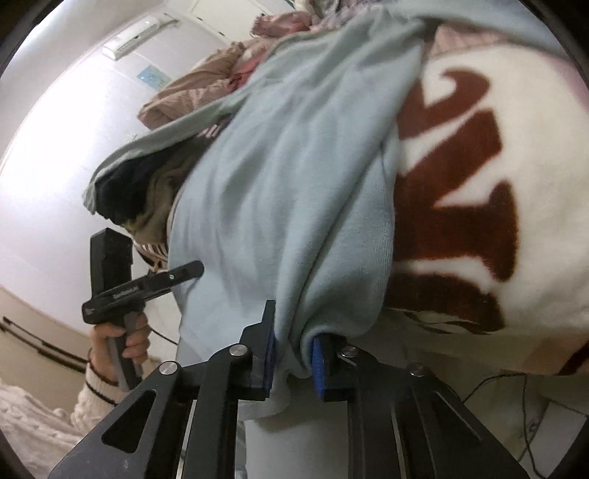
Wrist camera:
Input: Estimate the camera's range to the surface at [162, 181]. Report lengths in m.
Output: 0.370 m.
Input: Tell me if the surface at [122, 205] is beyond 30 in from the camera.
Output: No.
